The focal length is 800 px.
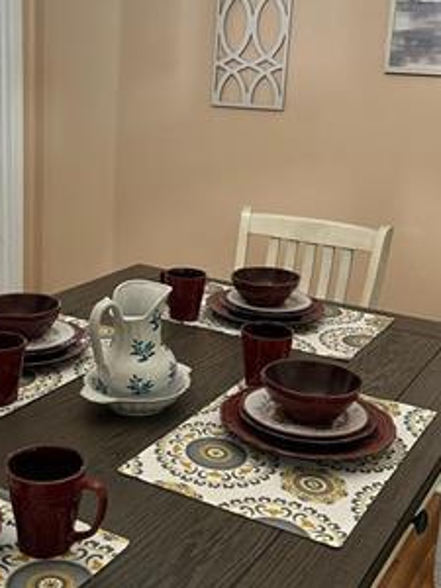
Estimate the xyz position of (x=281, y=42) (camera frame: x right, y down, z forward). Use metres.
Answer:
(0.22, -0.90, 2.83)

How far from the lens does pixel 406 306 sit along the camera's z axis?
2.84 m

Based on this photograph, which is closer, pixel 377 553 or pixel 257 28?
pixel 377 553

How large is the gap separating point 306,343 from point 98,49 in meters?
1.98

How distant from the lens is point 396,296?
2852mm

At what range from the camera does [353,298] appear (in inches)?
114

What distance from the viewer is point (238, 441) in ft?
4.09

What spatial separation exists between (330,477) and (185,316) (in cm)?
68

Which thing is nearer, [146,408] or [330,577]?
[330,577]

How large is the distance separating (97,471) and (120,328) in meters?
0.24

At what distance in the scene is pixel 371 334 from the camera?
1.78 metres

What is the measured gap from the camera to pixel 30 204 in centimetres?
348

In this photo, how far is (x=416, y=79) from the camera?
8.66 feet

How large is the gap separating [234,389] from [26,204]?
2.28 m

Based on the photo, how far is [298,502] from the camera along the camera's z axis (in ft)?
3.62

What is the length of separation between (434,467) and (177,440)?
0.38 m

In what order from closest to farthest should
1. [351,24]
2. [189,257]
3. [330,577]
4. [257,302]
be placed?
[330,577], [257,302], [351,24], [189,257]

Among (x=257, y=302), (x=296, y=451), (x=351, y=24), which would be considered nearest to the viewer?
(x=296, y=451)

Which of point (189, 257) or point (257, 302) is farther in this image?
point (189, 257)

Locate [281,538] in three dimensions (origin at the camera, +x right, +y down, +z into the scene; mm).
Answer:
(74, 302, 1030)

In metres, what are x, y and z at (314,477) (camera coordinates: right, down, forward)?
(0.13, 0.26, 1.17)

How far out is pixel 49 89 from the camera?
3.35 m

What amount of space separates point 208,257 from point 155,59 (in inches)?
31.7
